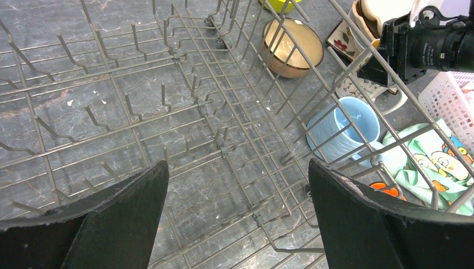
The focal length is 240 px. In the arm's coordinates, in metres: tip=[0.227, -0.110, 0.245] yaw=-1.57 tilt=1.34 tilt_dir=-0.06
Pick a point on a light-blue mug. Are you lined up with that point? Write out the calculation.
Light-blue mug: pixel (346, 142)
Going straight down, the gripper lands at: (198, 216)
Offset right in the image: about 0.220 m
Offset up in the image: about 0.108 m
Image right, in the arm's axes = (cos(yaw), sin(yaw)) = (cos(-1.57), sin(-1.57)) = (0.001, -1.000)
Image up, in the arm's axes = (-sin(yaw), cos(yaw)) = (1.000, 0.001)
Move = offset right * image right + offset up * image up = 0.220 * (0.001, -1.000) + 0.108 * (1.000, 0.001) = (0.108, -0.220) m
Target = tip + move = (0.227, -0.110) + (0.108, -0.220) = (0.335, -0.330) m
Distance to move = sqrt(0.108^2 + (-0.220)^2) = 0.245 m
Lined up (within 0.02 m)? 0.245 >= 0.02, so no
